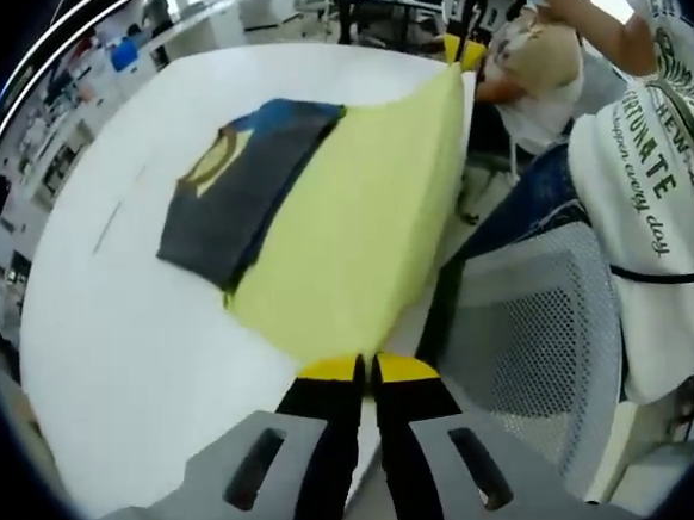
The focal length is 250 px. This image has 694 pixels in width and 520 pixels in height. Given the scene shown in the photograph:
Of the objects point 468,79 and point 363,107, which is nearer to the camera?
point 363,107

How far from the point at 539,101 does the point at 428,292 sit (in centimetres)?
67.8

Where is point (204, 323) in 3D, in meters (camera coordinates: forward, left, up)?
(0.254, 0.166, -0.075)

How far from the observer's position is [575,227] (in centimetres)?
12.2

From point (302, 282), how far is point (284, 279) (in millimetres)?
24

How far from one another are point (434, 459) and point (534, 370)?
0.525 feet

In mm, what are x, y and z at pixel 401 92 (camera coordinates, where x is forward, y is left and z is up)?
(385, -95, 308)

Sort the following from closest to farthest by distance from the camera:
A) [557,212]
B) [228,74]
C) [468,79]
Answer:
1. [557,212]
2. [468,79]
3. [228,74]

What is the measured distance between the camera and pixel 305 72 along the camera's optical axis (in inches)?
17.14

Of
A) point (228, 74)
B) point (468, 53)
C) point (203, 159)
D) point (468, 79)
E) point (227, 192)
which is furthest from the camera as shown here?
point (228, 74)

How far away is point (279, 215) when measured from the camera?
0.295m

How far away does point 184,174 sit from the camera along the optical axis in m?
0.341

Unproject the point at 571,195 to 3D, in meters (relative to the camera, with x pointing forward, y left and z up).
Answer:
(0.131, -0.171, 0.048)

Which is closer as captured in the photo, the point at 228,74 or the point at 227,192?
the point at 227,192

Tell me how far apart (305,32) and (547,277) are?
3.644 m

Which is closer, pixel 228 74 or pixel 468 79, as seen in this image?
pixel 468 79

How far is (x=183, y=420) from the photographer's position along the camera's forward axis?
0.210m

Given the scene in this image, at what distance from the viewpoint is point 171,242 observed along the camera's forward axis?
0.292 metres

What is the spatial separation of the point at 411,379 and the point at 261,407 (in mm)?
204

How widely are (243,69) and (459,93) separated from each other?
1.860 ft

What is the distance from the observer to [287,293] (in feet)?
0.798

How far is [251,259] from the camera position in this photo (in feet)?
0.915

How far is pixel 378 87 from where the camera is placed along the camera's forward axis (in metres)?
0.393
